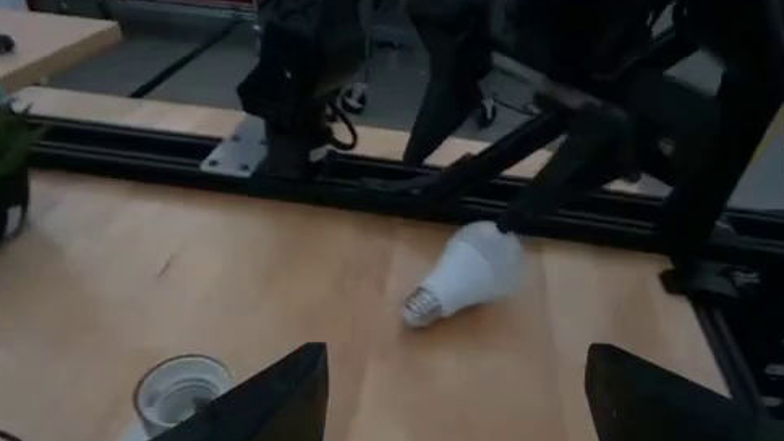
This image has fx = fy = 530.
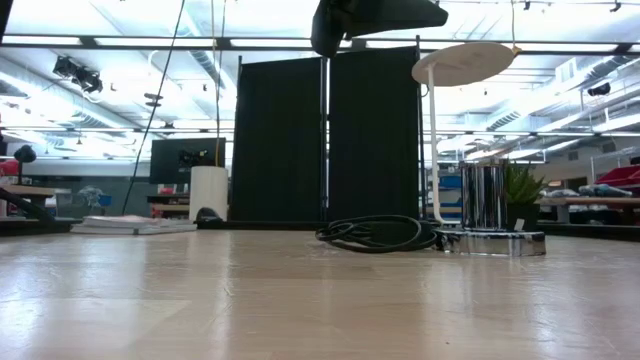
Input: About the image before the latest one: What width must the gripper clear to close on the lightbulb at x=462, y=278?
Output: 4.9 cm
